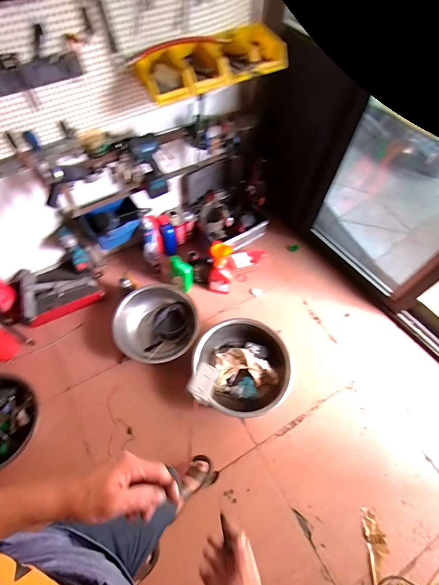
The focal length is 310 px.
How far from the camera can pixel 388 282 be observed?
5.108 ft

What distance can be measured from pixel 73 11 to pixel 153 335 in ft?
3.673

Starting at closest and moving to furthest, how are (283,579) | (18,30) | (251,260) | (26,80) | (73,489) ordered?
(73,489)
(18,30)
(26,80)
(283,579)
(251,260)

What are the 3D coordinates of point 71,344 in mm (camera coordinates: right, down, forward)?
(-686, 242, 1432)

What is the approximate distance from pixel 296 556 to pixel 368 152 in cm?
190.0

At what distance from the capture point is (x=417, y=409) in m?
1.351

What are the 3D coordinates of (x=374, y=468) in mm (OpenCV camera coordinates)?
(609, 692, 1213)

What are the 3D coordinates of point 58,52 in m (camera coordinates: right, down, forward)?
(-0.431, -0.643, 0.828)

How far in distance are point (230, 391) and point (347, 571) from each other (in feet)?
2.331

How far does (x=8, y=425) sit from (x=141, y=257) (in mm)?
934

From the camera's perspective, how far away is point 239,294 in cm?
158.0

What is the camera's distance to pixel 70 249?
130.4 centimetres

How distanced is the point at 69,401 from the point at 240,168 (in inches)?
53.22

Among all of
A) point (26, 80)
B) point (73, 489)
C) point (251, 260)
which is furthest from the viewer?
point (251, 260)

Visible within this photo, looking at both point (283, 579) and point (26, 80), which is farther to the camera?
point (283, 579)

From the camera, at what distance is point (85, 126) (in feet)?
3.397

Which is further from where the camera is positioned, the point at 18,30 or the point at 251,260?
the point at 251,260

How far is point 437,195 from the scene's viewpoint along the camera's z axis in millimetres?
1804

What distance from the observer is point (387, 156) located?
1720mm

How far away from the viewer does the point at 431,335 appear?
1491mm

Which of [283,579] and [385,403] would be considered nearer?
[283,579]

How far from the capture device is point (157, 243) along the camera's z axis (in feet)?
4.995

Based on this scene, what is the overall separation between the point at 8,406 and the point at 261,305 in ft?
3.851
